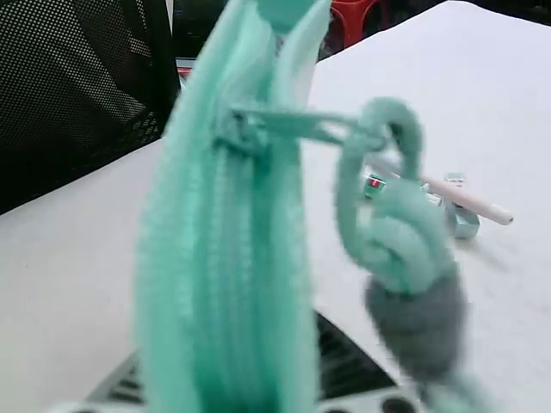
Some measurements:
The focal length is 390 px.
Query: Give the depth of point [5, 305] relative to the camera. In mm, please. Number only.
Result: 300
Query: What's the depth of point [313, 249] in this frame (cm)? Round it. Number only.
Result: 28
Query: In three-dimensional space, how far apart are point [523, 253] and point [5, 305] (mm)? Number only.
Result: 375
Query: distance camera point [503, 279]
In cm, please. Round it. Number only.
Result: 24
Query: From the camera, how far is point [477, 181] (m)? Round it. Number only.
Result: 0.29
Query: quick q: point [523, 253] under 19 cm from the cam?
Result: No.
